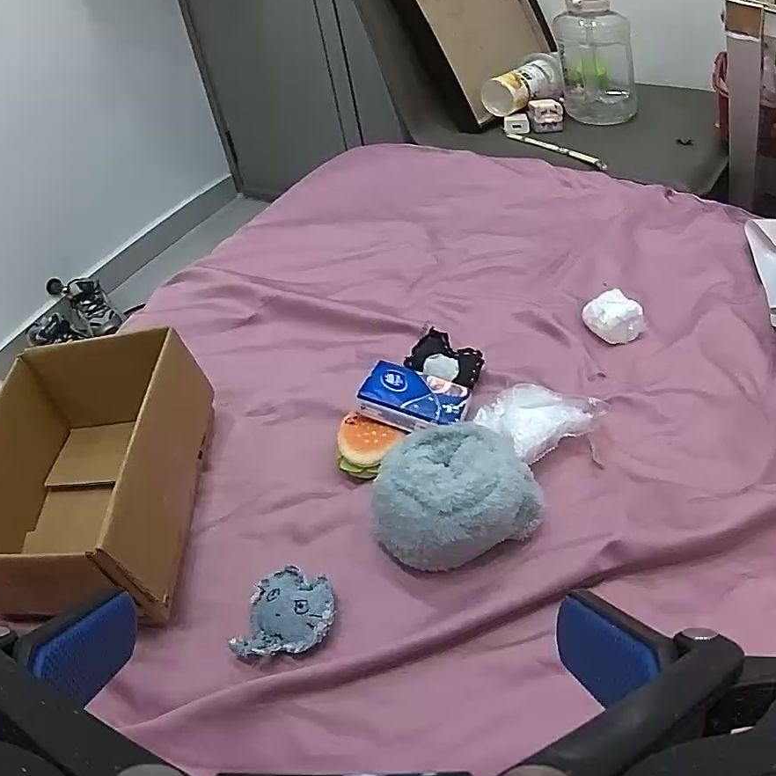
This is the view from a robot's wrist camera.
From the blue tissue pack located at (412, 400) to the purple bedsheet located at (710, 508) it is 21cm.
Measured in 3D, the distance from the fluffy blue-grey ball located at (456, 492) to the cardboard box located at (79, 476) is 33cm.
Measured from the camera, the farther of the blue tissue pack located at (412, 400) and the fluffy blue-grey ball located at (456, 492) is the blue tissue pack.
